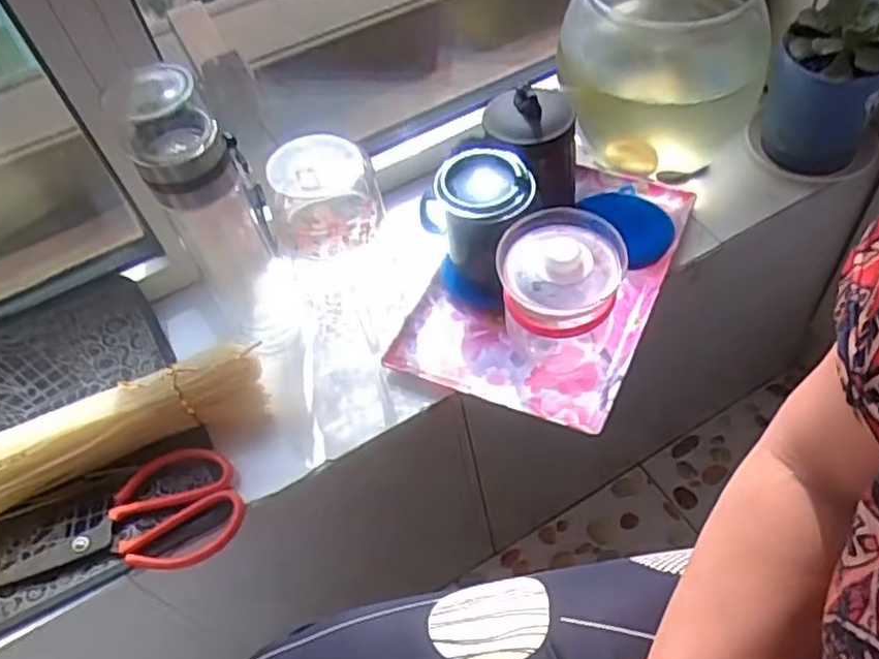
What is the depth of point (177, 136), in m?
0.478
